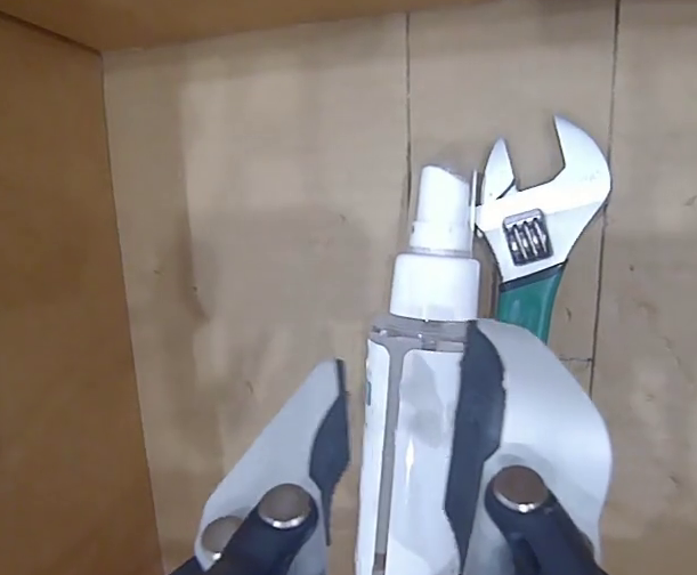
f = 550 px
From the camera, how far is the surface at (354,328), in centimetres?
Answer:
19.5 cm, roughly.
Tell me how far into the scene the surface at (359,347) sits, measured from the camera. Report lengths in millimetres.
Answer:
Roughly 195 mm from the viewpoint.
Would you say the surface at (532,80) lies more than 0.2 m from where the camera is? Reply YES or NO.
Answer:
NO
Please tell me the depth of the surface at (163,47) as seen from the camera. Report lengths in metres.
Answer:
It's 0.211 m away.
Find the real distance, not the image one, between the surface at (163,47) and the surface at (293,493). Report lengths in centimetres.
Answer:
About 17.9 cm apart.
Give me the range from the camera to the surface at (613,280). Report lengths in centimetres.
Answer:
Approximately 16.7 cm.
